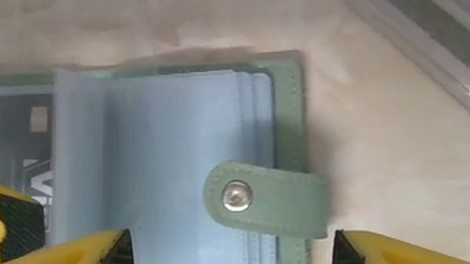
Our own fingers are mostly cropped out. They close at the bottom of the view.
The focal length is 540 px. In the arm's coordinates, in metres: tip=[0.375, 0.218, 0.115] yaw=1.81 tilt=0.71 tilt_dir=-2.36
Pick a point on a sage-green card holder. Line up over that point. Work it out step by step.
Sage-green card holder: pixel (185, 157)
Going straight down, the gripper lands at: (351, 193)
Error right in the picture ≈ -0.060 m
Error up in the picture ≈ 0.012 m
Picture right, in the arm's axes = (cos(yaw), sin(yaw)) = (cos(1.81), sin(1.81)) = (-0.237, 0.972)
Picture up, in the arm's axes = (-sin(yaw), cos(yaw)) = (-0.972, -0.237)
Move = error right × picture right + error up × picture up = -0.060 × (-0.237, 0.972) + 0.012 × (-0.972, -0.237) = (0.003, -0.061) m
New position = tip + move = (0.375, 0.218) + (0.003, -0.061) = (0.378, 0.157) m
Length of the move = √(0.003² + (-0.061)²) = 0.061 m
Lined up before the move (within 0.02 m)? 0.061 ≥ 0.02, so no
